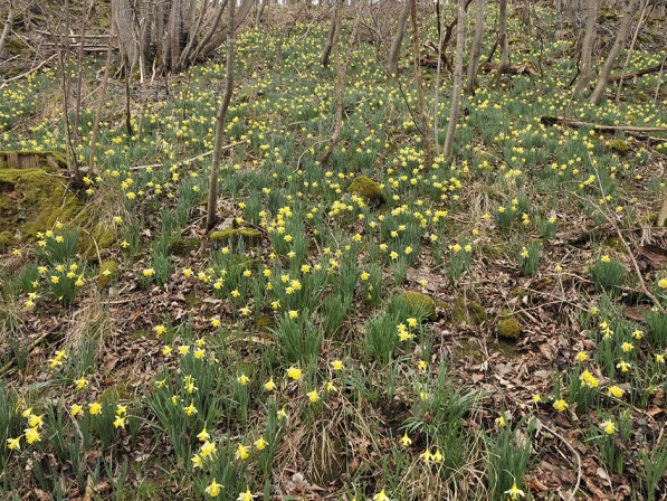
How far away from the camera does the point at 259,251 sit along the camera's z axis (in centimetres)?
377

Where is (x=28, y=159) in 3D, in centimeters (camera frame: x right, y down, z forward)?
(-306, -92, 478)

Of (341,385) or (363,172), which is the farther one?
(363,172)

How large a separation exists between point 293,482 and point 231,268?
64.2 inches

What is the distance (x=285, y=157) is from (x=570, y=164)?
3.67 meters

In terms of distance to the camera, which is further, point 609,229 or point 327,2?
point 327,2

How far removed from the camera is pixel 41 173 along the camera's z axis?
4.57 meters

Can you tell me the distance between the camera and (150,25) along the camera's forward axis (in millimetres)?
11787

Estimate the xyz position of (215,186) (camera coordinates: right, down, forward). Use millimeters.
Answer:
(-1077, -595, 4181)

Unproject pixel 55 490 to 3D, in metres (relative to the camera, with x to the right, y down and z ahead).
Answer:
(-1.19, 1.04, 2.03)

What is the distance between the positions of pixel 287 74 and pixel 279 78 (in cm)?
72

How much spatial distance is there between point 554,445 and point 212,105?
25.6 feet

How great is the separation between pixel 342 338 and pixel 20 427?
1739mm

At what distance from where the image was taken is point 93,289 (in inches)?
138

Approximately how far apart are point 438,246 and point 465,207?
1187 millimetres

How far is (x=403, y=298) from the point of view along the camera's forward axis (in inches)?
120

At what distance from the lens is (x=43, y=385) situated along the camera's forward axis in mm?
2601

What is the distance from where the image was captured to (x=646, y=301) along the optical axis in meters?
3.02

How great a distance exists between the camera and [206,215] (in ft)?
14.9

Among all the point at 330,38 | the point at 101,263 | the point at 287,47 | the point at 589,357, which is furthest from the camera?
the point at 287,47

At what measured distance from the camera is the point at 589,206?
4.23m

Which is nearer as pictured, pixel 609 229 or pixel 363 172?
pixel 609 229

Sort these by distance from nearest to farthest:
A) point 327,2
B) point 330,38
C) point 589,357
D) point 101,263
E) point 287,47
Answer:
point 589,357 < point 101,263 < point 330,38 < point 287,47 < point 327,2
